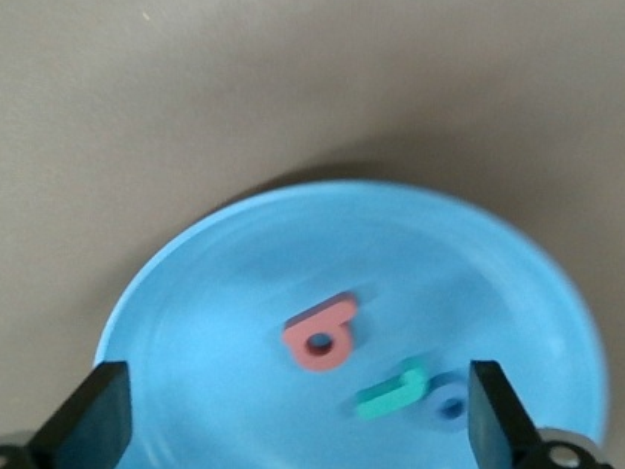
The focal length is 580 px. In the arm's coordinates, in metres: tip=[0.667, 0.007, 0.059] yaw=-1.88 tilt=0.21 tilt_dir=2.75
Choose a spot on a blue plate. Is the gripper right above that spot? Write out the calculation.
Blue plate: at (238, 425)
Going straight down, the gripper lands at: (313, 270)
Gap right in the image ~ -0.033 m
Gap up in the image ~ -0.070 m
Image right, in the arm's axes = (cos(yaw), sin(yaw)) = (cos(-1.88), sin(-1.88)) = (-0.304, -0.953)
Image up, in the arm's axes = (-sin(yaw), cos(yaw)) = (0.953, -0.304)
Move = gap right * image right + gap up * image up = -0.033 * (-0.304, -0.953) + (-0.070) * (0.953, -0.304) = (-0.057, 0.053) m
Goal = tip + move = (0.667, 0.007) + (-0.057, 0.053) = (0.610, 0.060) m
Distance to move = sqrt((-0.057)**2 + 0.053**2) = 0.078 m
Lined up (within 0.02 m)? 0.078 >= 0.02, so no
